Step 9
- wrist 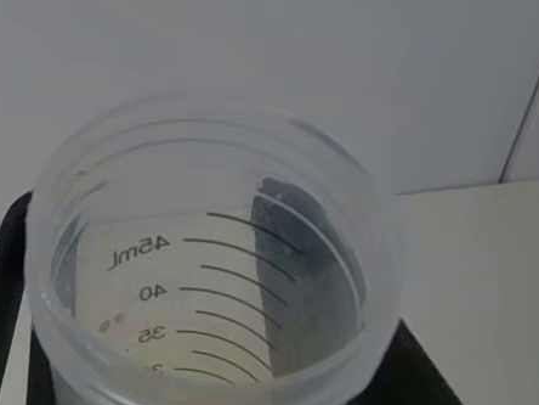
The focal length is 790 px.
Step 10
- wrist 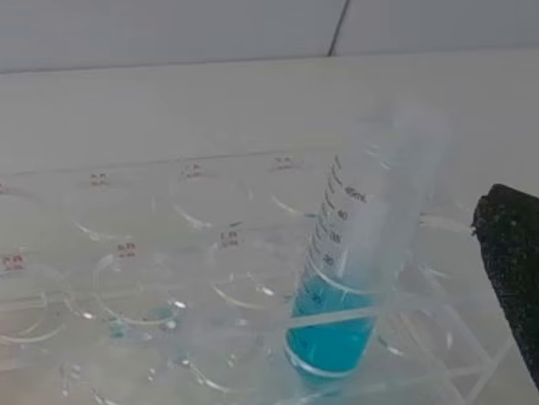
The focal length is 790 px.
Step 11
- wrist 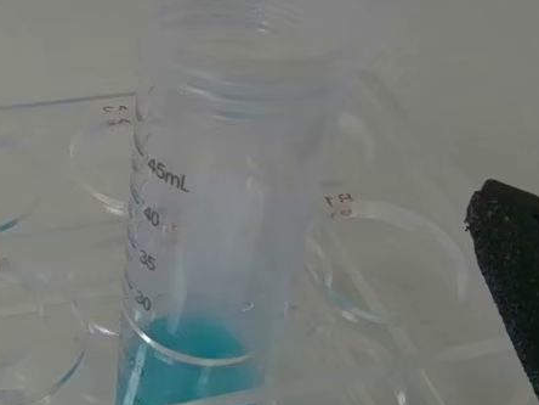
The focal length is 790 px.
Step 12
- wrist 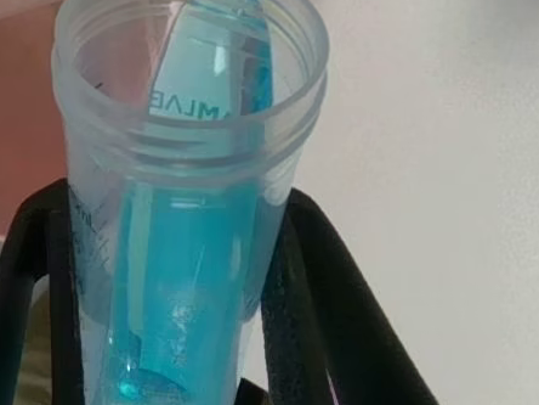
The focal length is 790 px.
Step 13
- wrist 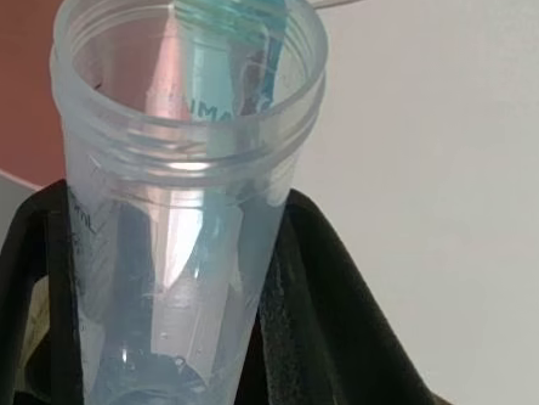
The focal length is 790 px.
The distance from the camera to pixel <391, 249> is thirty-three centimetres.
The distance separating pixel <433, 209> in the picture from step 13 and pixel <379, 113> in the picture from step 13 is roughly four centimetres.
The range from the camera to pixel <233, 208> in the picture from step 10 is thirty-nine centimetres.
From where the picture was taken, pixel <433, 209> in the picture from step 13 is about thirty-one centimetres away.
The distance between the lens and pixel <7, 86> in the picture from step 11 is twenty-nine centimetres.
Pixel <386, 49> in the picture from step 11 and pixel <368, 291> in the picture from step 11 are fifteen centimetres apart.
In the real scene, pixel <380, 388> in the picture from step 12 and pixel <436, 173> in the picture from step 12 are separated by eighteen centimetres, point to point.
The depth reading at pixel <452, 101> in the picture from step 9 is forty centimetres.
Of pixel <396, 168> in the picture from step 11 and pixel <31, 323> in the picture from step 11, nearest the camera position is pixel <31, 323> in the picture from step 11.
